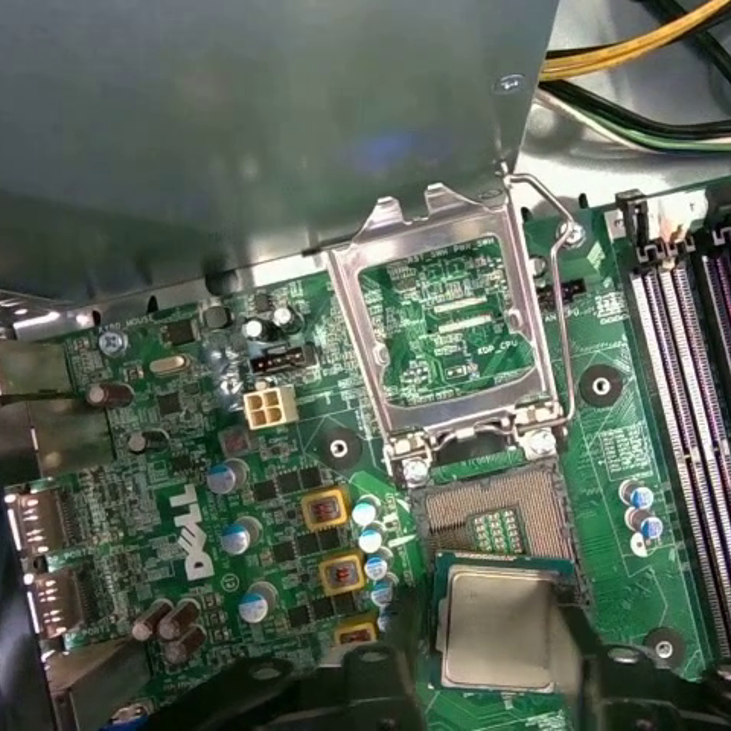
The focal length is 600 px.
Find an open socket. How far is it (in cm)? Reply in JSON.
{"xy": [483, 526], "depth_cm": 16.5}
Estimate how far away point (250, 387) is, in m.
0.168
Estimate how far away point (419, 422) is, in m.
0.161
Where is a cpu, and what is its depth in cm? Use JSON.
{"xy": [498, 629], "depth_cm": 16.0}
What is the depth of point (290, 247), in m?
0.169
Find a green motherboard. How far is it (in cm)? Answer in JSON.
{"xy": [163, 456], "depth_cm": 16.8}
